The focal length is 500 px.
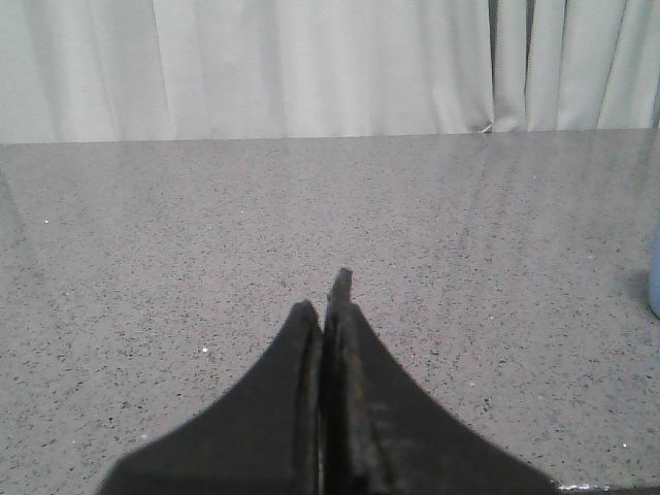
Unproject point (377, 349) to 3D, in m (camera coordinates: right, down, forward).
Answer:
(0.009, 0.024, 0.096)

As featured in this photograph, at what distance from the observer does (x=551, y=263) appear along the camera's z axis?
1.583 feet

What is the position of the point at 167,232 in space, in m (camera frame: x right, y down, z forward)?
(-0.178, 0.009, 0.552)

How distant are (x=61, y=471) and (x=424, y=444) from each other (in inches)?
11.99

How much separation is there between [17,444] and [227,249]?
0.251m

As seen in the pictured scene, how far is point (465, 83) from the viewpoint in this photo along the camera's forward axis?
2.697ft

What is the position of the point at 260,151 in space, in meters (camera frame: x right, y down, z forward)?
(-0.109, -0.114, 0.785)

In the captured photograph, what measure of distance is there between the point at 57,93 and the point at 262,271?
55.1 cm

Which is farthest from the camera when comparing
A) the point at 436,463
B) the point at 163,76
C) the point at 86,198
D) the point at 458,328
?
the point at 163,76

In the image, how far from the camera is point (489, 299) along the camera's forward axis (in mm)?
434

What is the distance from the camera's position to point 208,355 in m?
0.377

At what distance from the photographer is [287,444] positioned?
0.063 metres

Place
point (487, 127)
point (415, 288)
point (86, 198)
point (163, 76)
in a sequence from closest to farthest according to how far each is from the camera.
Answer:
point (415, 288) < point (86, 198) < point (163, 76) < point (487, 127)

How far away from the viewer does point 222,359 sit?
0.374m

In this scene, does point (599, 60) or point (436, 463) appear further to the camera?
point (599, 60)

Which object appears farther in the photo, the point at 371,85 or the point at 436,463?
the point at 371,85

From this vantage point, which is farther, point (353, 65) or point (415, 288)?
point (353, 65)

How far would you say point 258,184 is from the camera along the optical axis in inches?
26.32

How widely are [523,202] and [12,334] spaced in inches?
21.01

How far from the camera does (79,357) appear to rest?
0.378 metres

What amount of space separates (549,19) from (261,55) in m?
0.442

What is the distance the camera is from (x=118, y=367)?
368 millimetres

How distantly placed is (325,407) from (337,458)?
0.069 feet
